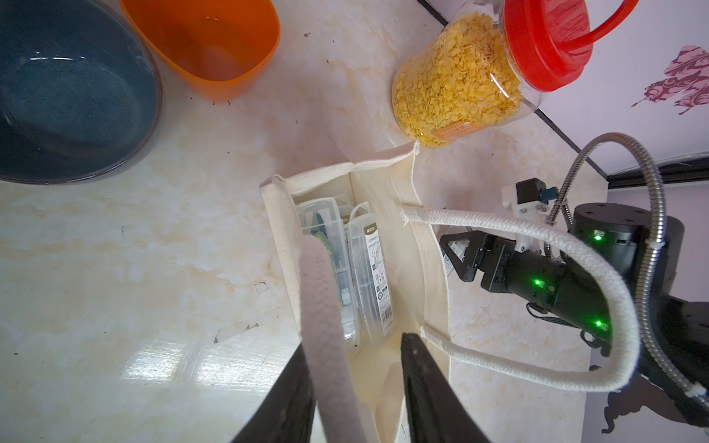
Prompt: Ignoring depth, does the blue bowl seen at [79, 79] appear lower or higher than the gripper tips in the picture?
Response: higher

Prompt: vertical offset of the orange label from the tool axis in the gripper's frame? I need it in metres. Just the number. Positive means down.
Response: -0.029

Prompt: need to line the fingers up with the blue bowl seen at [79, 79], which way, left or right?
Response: left

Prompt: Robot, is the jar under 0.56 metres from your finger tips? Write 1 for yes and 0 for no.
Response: 1

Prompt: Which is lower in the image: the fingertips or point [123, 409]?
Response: point [123, 409]

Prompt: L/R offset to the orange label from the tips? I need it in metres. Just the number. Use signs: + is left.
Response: -0.132

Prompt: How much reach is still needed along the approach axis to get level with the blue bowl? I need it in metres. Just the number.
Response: 0.189

